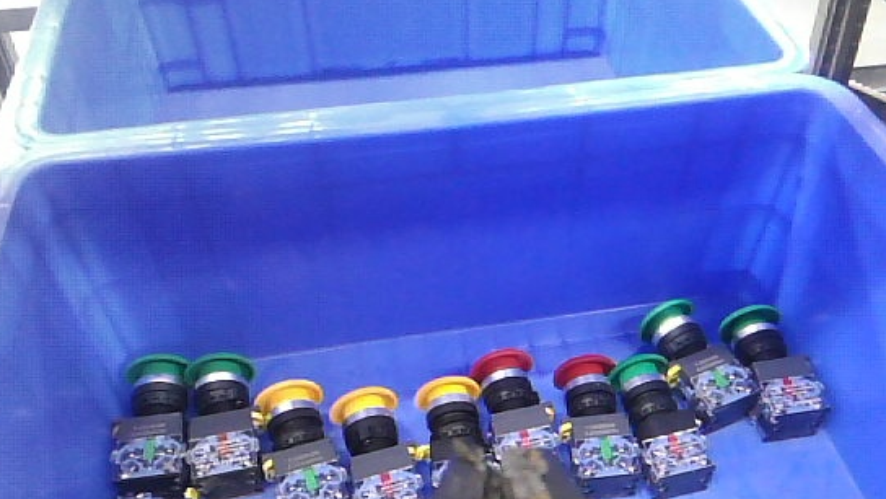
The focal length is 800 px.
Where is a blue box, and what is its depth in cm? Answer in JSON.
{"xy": [144, 51], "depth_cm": 63.1}
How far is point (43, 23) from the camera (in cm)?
46.0
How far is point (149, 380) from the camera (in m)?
0.441
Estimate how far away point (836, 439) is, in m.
0.459
